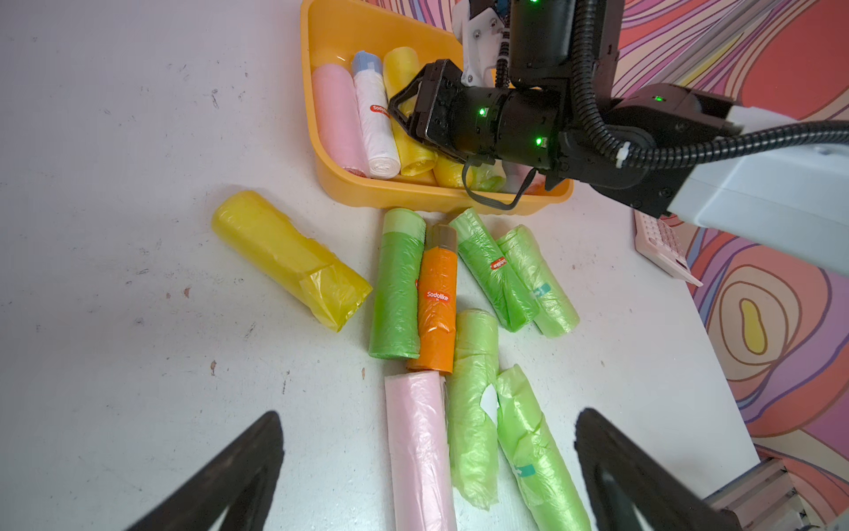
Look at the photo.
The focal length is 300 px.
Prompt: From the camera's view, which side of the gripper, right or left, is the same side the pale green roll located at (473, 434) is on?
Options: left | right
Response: right

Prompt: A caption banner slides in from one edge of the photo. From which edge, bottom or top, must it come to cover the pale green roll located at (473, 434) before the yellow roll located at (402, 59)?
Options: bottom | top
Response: bottom

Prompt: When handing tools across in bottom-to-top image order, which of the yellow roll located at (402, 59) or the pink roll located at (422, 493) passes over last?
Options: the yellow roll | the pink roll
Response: the yellow roll

